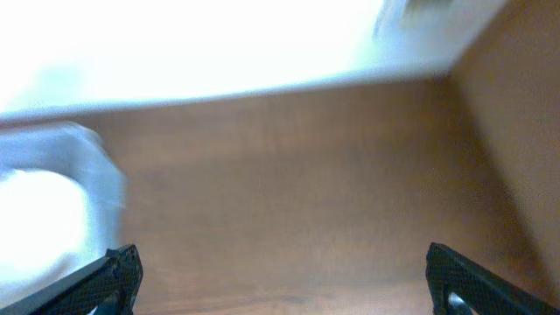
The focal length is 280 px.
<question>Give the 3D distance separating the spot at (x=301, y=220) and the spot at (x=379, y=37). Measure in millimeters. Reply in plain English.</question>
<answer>The distance of the spot at (x=301, y=220) from the spot at (x=379, y=37) is about 360 mm.</answer>
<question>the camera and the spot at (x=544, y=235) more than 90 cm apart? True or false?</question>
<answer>False.</answer>
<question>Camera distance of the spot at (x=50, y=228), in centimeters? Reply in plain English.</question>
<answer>The estimated depth of the spot at (x=50, y=228) from the camera is 47.2 cm.</answer>
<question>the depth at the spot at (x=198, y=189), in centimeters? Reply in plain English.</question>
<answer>The spot at (x=198, y=189) sits 53.9 cm from the camera.</answer>
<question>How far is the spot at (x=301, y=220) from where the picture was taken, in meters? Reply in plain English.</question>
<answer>In this image, the depth of the spot at (x=301, y=220) is roughly 0.521 m.</answer>
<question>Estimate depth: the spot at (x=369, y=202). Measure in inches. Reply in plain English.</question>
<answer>In this image, the depth of the spot at (x=369, y=202) is roughly 21.2 in.</answer>
